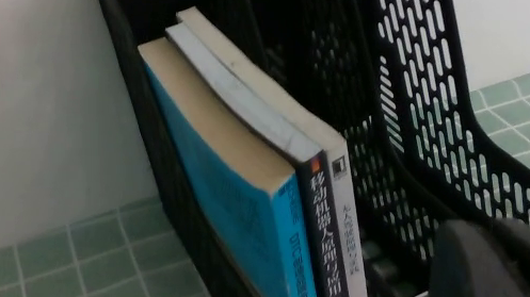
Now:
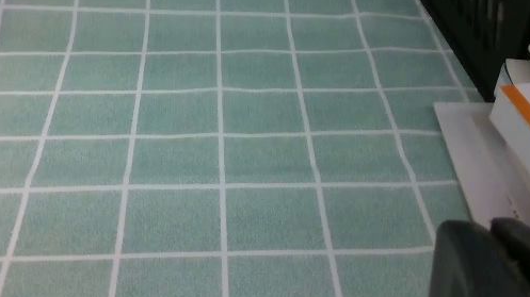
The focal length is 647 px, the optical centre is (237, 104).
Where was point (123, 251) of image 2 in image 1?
out of view
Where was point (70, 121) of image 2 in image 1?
out of view
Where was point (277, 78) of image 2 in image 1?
out of view
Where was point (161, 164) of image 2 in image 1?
out of view
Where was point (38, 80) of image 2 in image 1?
out of view
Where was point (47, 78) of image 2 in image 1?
out of view
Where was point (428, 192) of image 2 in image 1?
out of view
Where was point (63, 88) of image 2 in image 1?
out of view
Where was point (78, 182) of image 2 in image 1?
out of view
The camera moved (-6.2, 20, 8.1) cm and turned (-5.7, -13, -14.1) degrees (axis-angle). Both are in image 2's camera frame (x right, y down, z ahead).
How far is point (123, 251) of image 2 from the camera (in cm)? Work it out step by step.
Match in image 1: out of view, so can't triangulate
Depth ≈ 30.3 cm
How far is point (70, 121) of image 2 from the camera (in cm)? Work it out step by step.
Match in image 1: out of view, so can't triangulate
Depth ≈ 36.9 cm
